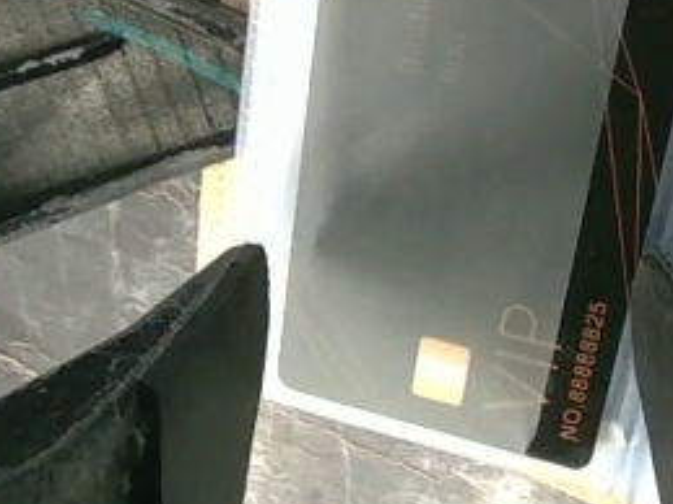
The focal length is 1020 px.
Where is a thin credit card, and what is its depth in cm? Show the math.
Pixel: (502, 42)
Edge pixels: (304, 132), (649, 205)
Span in pixels = sqrt((649 - 304)^2 + (205 - 132)^2) = 353 px
Physical span ≈ 5.5 cm
Distance = focal length * physical span / span in pixels = 1020 * 5.5 / 353 = 15.9 cm
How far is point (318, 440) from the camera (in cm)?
20.3
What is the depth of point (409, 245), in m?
0.161
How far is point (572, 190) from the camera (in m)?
0.150
